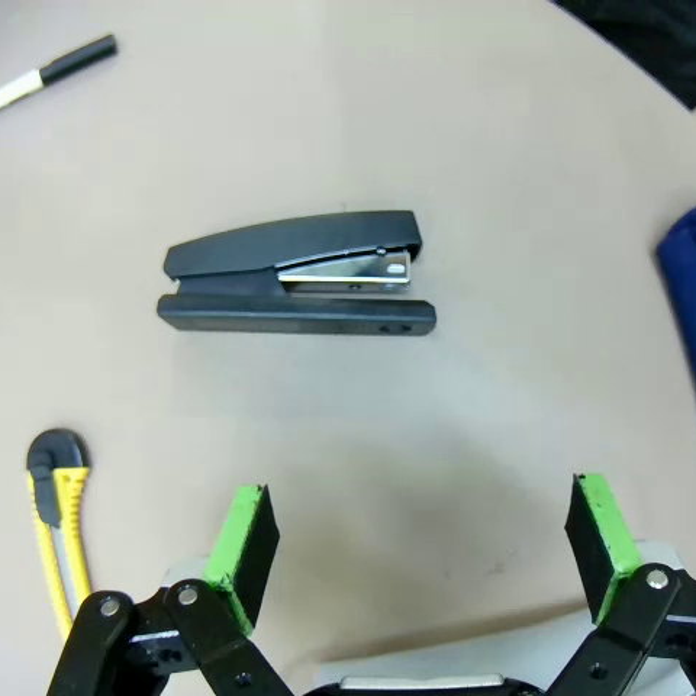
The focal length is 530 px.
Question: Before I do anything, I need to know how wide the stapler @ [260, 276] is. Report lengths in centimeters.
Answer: 5.0 centimetres

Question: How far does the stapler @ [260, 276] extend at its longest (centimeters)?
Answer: 10.8 centimetres

